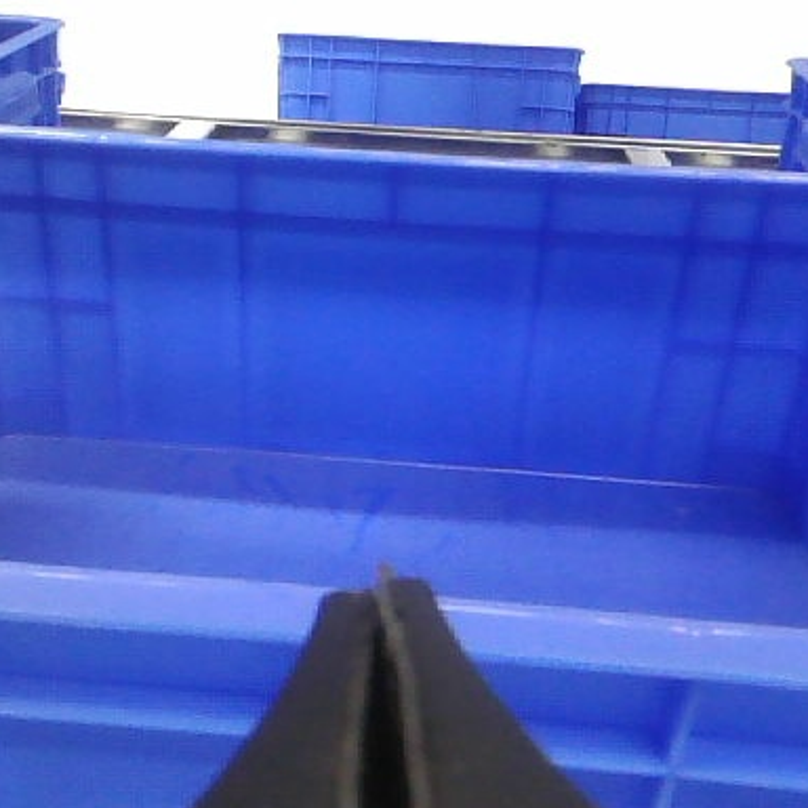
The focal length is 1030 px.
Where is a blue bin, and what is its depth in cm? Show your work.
Pixel: (344, 78)
Endpoints: (280, 76), (577, 92)
Size in pixels = √((577 - 280)² + (92 - 76)²) = 297 px
Actual size ≈ 41.8 cm
Distance from the camera = focal length × actual size / size in pixels = 1030 × 41.8 / 297 = 145.0 cm
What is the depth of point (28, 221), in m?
0.49
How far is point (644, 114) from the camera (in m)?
1.74
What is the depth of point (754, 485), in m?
0.51
